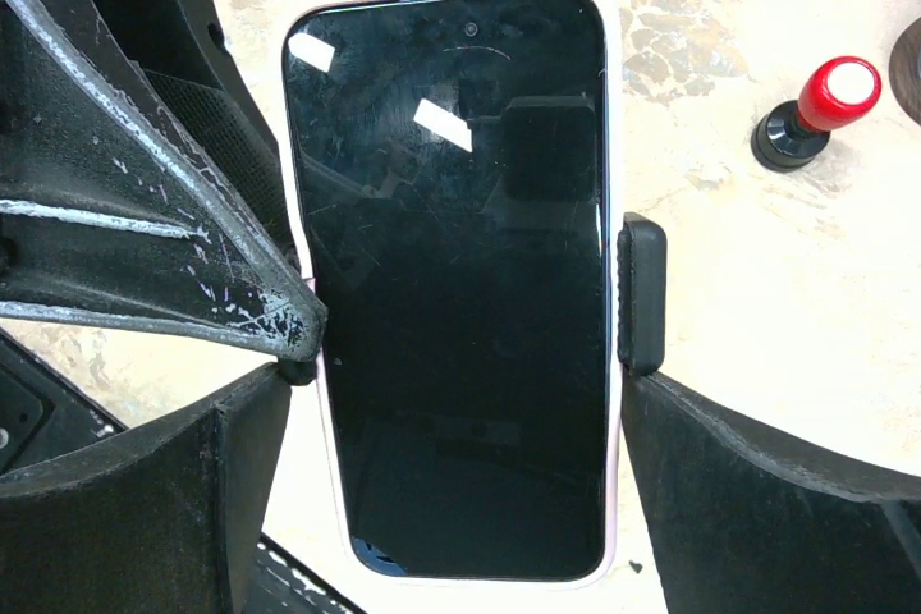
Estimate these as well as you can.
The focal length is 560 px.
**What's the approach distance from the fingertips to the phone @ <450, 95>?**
25 millimetres

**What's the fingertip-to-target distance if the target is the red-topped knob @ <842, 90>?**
283 millimetres

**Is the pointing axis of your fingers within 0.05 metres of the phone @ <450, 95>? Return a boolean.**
false

